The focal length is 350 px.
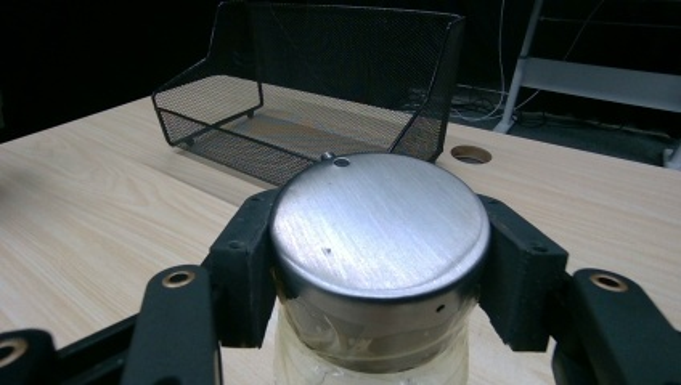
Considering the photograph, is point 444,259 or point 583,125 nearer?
point 444,259

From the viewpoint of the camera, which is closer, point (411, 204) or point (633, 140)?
point (411, 204)

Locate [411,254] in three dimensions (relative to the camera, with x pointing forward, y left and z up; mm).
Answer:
(62, -13, -11)

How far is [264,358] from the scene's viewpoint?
217 mm

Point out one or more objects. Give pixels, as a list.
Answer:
- glass jar [379, 233]

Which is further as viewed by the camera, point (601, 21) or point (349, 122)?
point (601, 21)

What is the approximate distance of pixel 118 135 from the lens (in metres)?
0.488

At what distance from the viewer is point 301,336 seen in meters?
0.072

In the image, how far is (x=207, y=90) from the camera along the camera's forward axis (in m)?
0.456

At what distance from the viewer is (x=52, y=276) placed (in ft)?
0.901

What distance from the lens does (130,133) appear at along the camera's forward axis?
0.492 metres

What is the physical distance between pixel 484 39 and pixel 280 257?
228.8 centimetres

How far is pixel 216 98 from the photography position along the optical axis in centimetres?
47.1

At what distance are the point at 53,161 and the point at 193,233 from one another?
0.854 ft

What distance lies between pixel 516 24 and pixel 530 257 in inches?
87.13

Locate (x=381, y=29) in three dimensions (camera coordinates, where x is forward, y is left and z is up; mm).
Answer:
(387, -46, 181)

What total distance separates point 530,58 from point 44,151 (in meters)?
1.953

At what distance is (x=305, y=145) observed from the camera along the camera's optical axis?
45.8 cm
